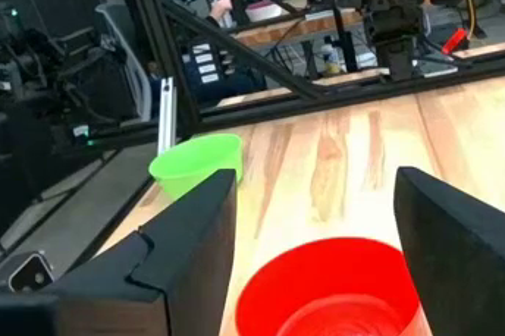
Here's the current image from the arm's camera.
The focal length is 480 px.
- Should the TCP slide left or right to align with the red bowl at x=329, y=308?
a: right
b: left
- a
- In the gripper's own coordinates, how far up or down is the red bowl from its approach axis?
a: down 201 millimetres
b: up 201 millimetres
- a
- Would moving the gripper 110 millimetres in its pointing direction leave it still before the red bowl?
a: No
b: Yes
- b
